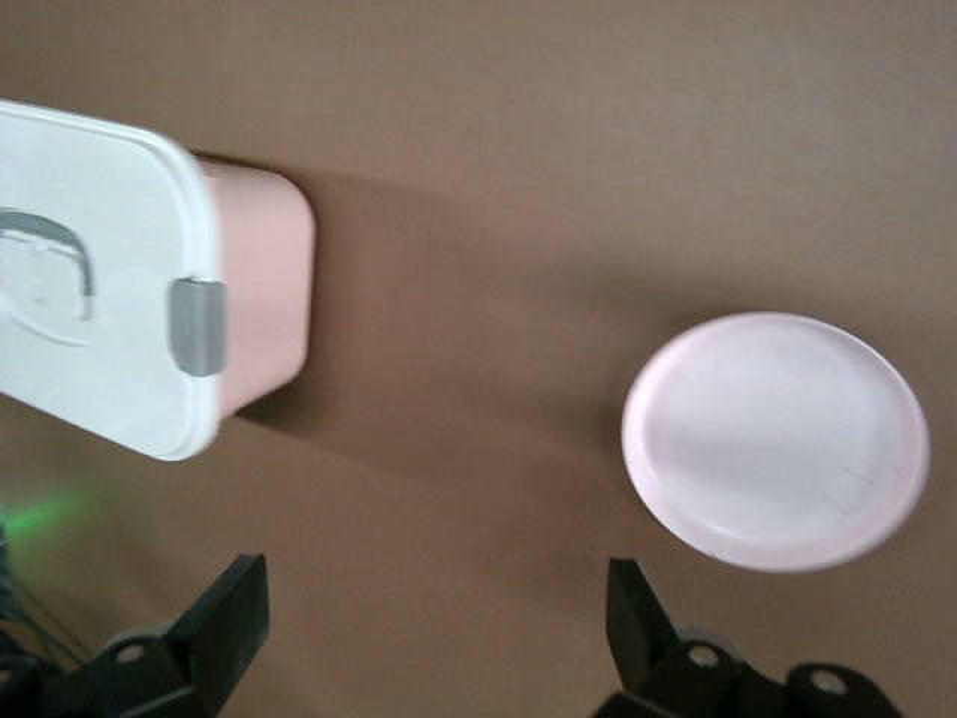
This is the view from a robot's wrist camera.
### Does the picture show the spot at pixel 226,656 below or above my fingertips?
Below.

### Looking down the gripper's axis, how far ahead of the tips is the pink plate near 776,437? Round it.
23 centimetres.

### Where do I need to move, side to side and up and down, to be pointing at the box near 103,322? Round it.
Left by 26 centimetres, up by 6 centimetres.

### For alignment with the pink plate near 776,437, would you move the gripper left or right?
Right.

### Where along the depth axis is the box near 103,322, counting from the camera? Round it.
42 centimetres.

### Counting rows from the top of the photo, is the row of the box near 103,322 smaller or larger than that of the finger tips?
Smaller.

